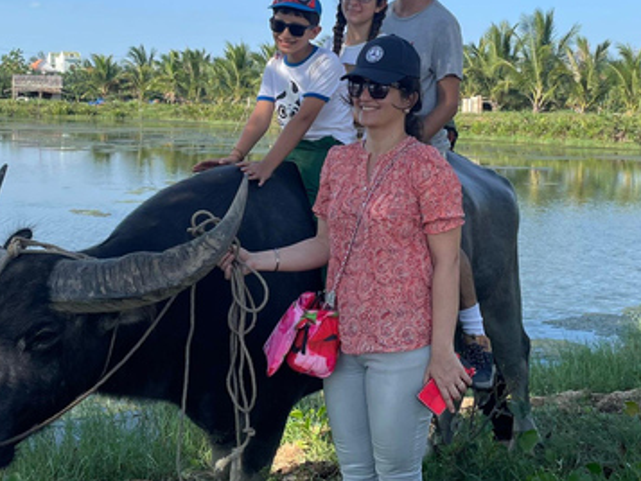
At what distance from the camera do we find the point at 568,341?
781 cm

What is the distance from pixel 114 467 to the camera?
4463 mm

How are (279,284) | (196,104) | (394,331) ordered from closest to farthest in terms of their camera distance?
(394,331)
(279,284)
(196,104)

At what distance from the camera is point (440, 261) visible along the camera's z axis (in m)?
2.50

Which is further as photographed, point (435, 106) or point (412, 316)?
point (435, 106)

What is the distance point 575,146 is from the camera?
3680 cm

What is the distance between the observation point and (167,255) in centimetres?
271

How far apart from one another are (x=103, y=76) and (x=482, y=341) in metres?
64.6

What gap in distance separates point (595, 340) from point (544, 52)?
3581 centimetres

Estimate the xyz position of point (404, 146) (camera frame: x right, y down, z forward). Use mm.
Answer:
(235, -262, 2564)

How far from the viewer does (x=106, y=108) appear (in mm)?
54709

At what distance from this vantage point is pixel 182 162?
78.0 feet

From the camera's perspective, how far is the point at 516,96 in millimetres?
45600

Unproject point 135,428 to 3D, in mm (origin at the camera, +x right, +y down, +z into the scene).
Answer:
(-1018, 1034, 5120)

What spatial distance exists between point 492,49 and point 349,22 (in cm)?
4273

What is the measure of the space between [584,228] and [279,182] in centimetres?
1205

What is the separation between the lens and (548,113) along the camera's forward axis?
40.9 metres

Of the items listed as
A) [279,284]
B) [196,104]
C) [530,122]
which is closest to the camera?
[279,284]

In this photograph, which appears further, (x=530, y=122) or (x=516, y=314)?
(x=530, y=122)

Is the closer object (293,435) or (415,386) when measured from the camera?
(415,386)

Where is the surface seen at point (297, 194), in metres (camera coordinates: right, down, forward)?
(-0.09, -0.18, 3.53)

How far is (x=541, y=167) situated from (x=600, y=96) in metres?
19.9

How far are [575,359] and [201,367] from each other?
13.1 ft
